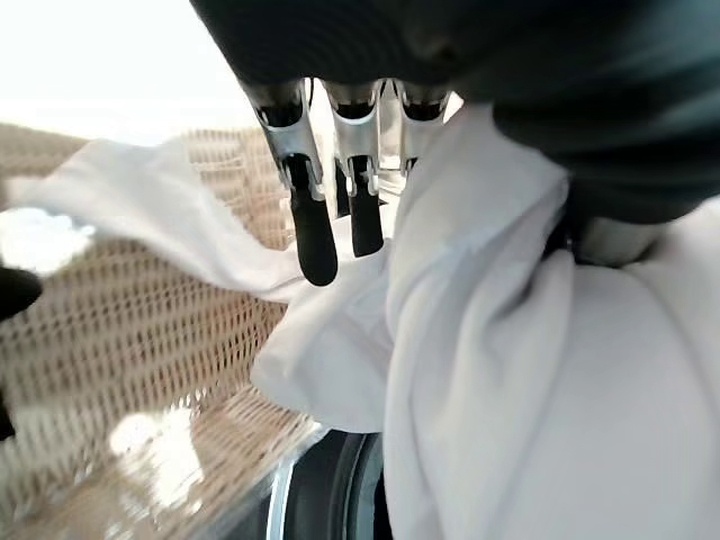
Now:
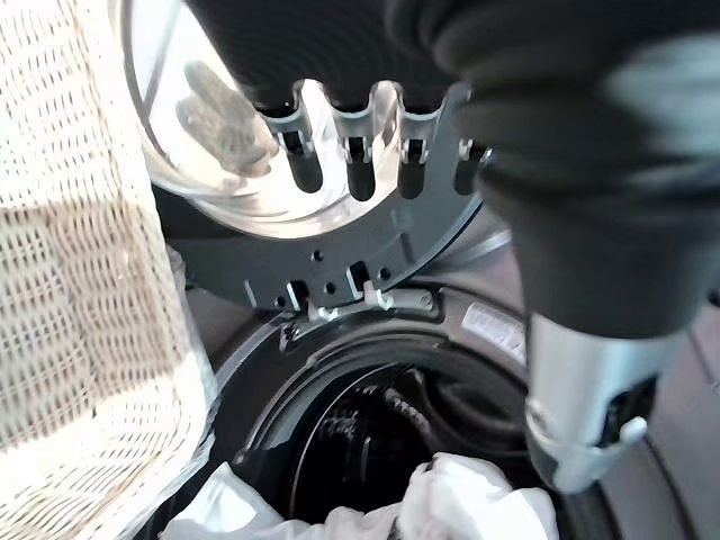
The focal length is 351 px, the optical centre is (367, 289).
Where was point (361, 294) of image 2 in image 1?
hidden
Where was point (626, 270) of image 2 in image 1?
on the gripper
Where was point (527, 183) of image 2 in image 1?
on the gripper
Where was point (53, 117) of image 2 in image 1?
hidden
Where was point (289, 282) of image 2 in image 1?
hidden
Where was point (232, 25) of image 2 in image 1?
on the gripper
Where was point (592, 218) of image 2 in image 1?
on the gripper
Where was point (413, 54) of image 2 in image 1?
on the gripper
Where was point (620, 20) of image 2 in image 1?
on the gripper
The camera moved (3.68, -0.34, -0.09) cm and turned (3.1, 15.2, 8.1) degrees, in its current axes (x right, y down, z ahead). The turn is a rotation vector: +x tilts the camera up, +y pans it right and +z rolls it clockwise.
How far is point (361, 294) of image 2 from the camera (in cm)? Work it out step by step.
Same point in image 1: hidden, so can't triangulate
Depth by eye ≈ 33.8 cm
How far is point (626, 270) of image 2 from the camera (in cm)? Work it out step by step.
Same point in image 1: it moves with the camera, so can't triangulate
Depth by eye ≈ 6.0 cm
